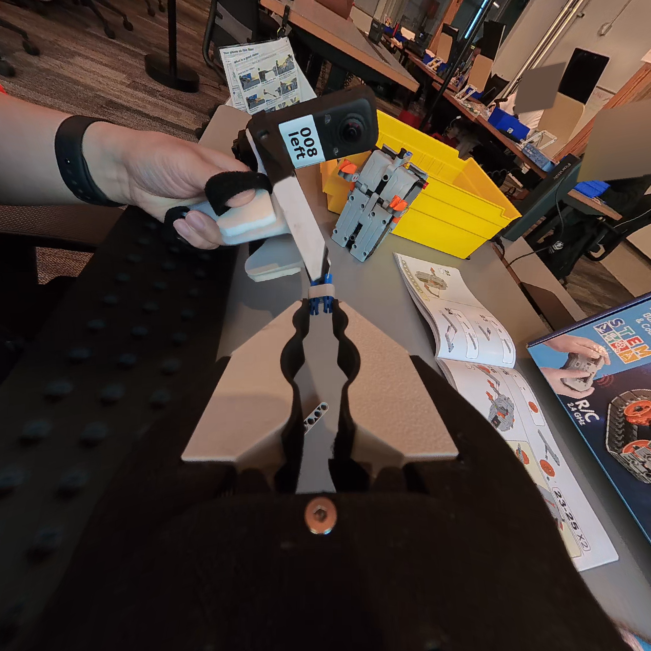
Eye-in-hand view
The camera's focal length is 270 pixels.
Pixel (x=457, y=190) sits 37.9 cm from the camera.
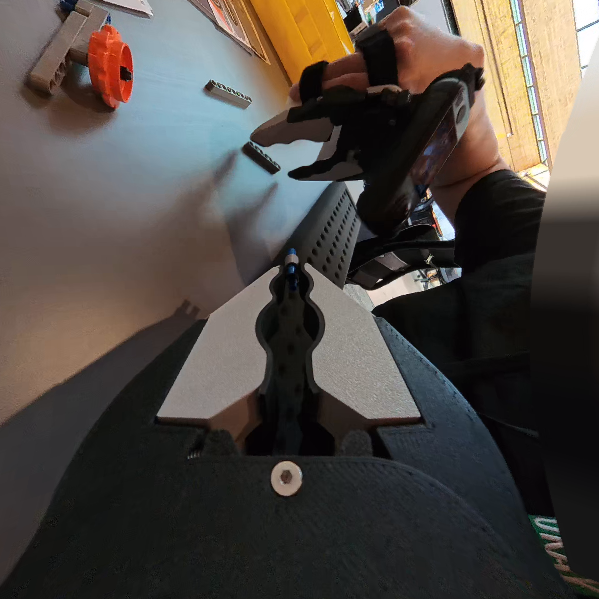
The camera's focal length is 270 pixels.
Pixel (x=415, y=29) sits 21.9 cm from the camera.
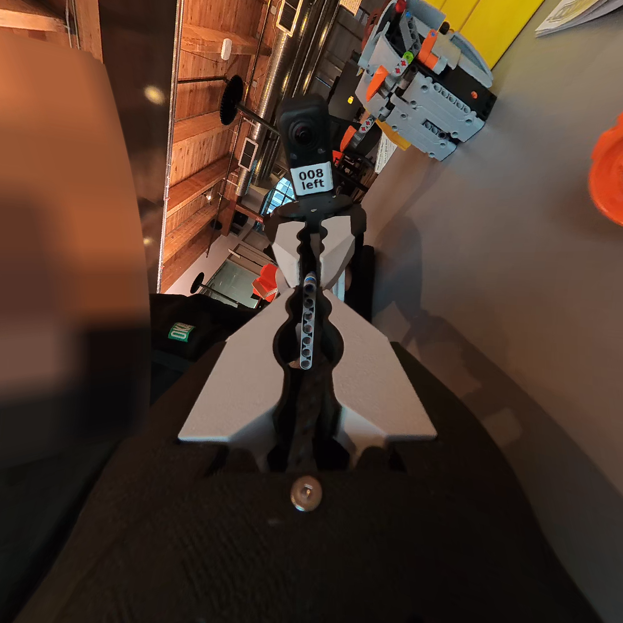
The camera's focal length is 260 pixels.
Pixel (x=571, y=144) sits 13.0 cm from the camera.
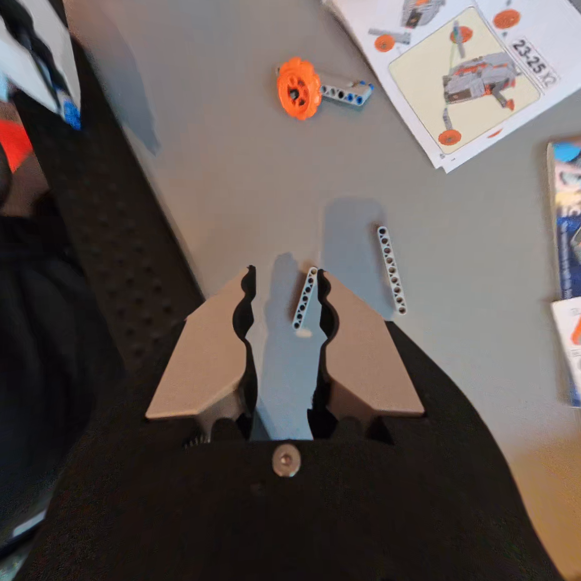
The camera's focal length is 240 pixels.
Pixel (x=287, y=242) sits 22.1 cm from the camera.
